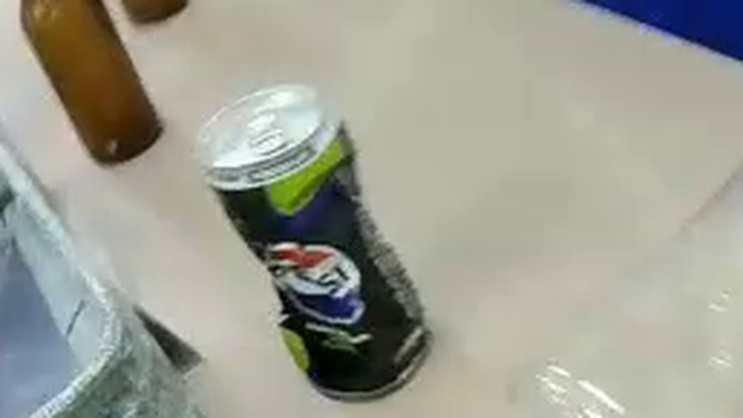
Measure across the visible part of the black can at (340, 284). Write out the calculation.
Real size ~ 14.0 cm
Opposite edges: (247, 95), (392, 390)
Size in pixels = sqrt((392 - 247)**2 + (390 - 95)**2) = 329 px
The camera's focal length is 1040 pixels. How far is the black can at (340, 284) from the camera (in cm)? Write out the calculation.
Depth = focal length * real size / size in pixels = 1040 * 14.0 / 329 = 44.3 cm
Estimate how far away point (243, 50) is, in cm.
73.0
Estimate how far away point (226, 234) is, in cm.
57.0
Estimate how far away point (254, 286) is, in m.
0.532
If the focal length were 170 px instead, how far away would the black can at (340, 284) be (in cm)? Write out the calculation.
Depth = focal length * real size / size in pixels = 170 * 14.0 / 329 = 7.2 cm
